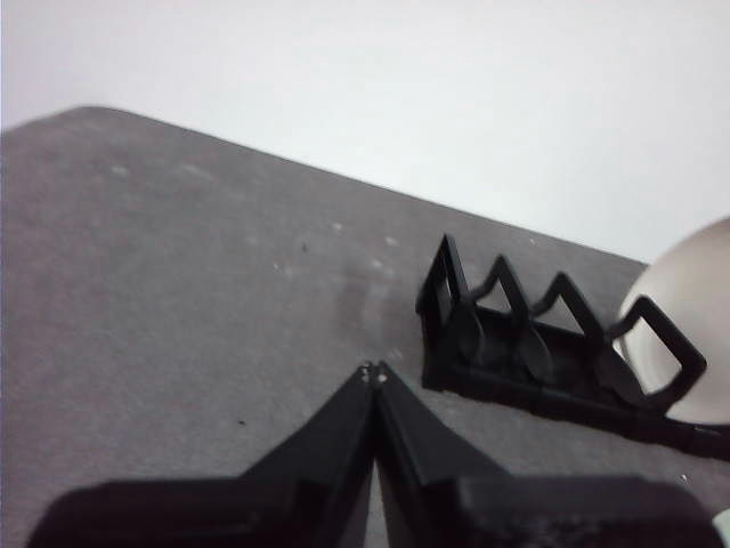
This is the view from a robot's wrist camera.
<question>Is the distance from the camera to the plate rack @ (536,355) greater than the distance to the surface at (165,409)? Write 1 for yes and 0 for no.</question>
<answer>1</answer>
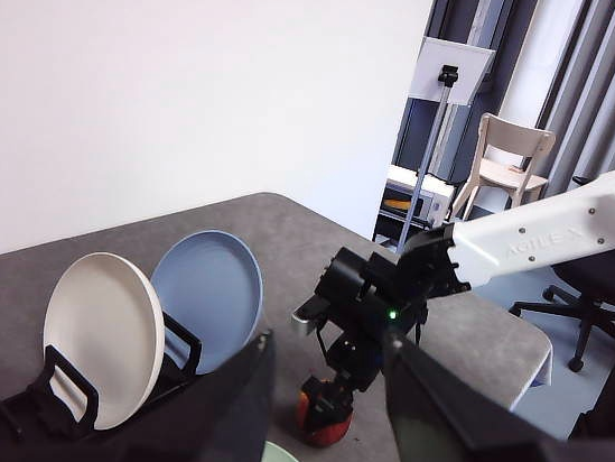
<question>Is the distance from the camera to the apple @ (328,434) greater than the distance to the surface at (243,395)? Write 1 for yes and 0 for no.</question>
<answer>1</answer>
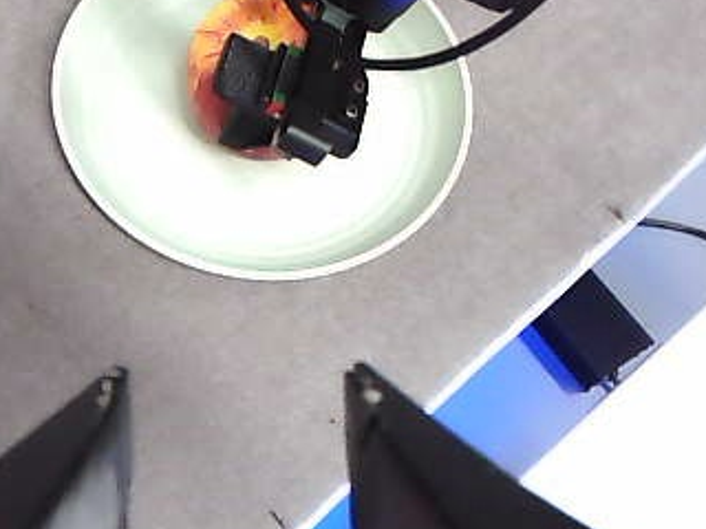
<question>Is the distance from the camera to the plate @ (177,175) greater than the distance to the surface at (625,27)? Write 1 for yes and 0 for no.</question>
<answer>0</answer>
